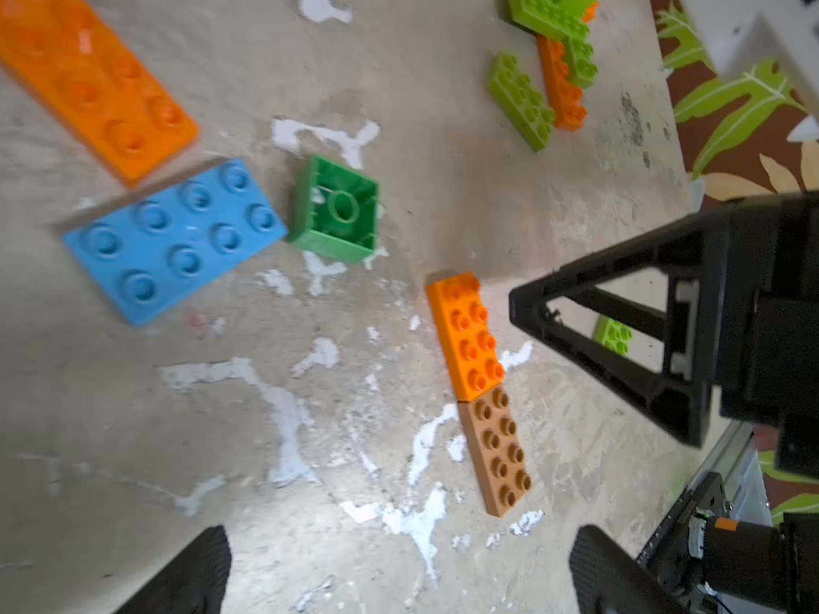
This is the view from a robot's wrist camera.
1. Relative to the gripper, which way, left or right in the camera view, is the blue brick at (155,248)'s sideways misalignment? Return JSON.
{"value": "left"}
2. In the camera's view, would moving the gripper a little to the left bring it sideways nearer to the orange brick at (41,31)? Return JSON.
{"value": "yes"}
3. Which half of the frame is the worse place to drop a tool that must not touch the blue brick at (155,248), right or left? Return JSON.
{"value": "left"}
